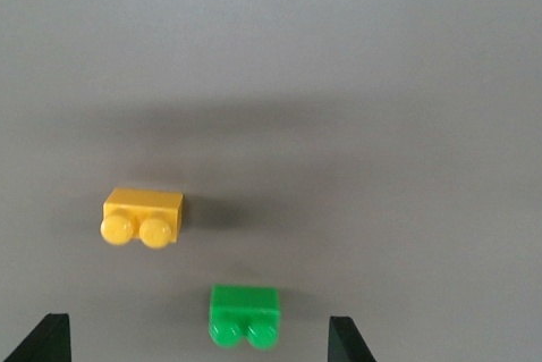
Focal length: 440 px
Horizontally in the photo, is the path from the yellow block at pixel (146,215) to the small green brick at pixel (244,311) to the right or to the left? right
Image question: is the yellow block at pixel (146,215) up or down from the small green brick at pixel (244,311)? up
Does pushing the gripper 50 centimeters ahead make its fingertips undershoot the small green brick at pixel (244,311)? no
